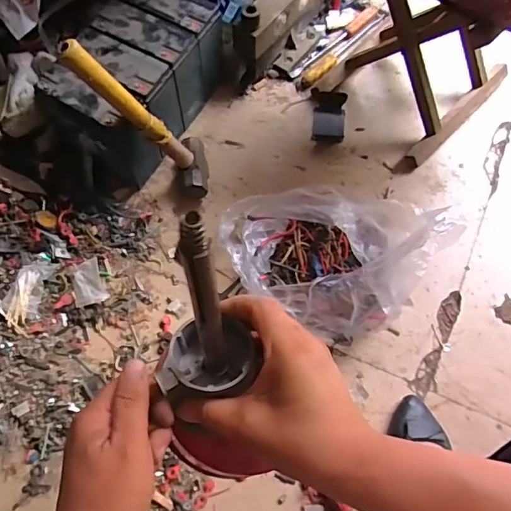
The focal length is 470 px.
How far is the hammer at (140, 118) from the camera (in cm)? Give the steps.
Edge pixels: (61, 41), (207, 191)
True span across the view ≈ 33.9 cm
Apparent span = √((207 - 61)² + (191 - 41)²) = 209 px
Distance = focal length × true span / apparent span = 470 × 33.9 / 209 = 76.2 cm
